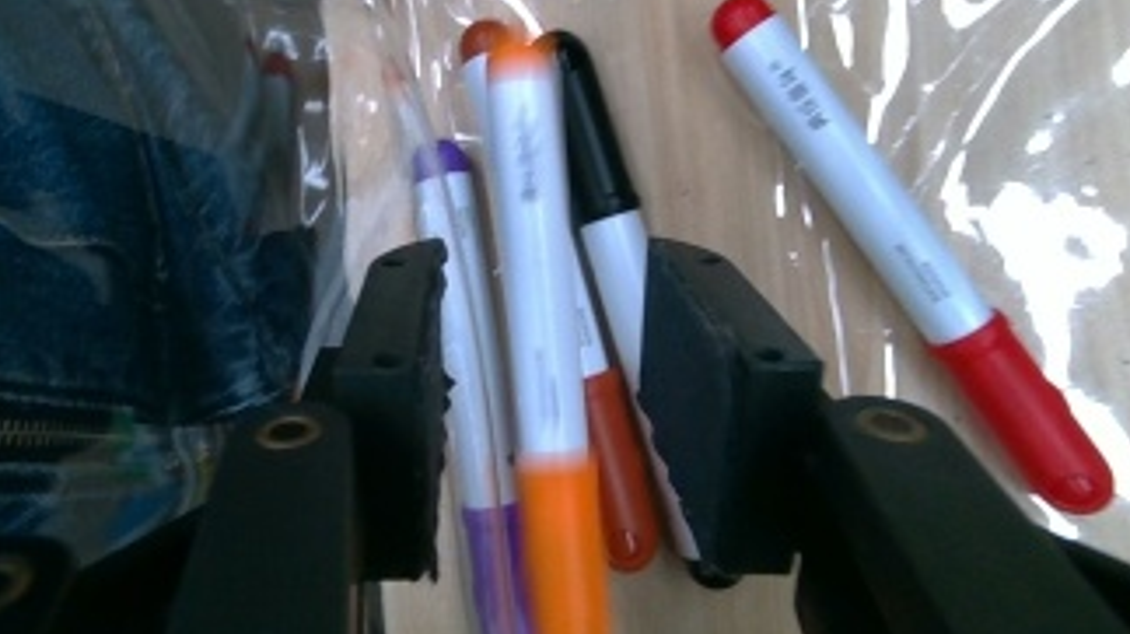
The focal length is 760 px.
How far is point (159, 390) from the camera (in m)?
0.211
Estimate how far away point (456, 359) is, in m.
0.184
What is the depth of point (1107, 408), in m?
0.171
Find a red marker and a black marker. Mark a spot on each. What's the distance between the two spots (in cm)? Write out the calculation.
Red marker: pixel (900, 229), depth: about 16.6 cm
Black marker: pixel (599, 180), depth: about 17.5 cm
Gap across the image: about 6.6 cm
Depth gap = 17.5 - 16.6 = 0.9 cm
Total distance = sqrt(gap across the image^2 + depth gap^2) = sqrt(6.6^2 + 0.9^2) = 6.7 cm
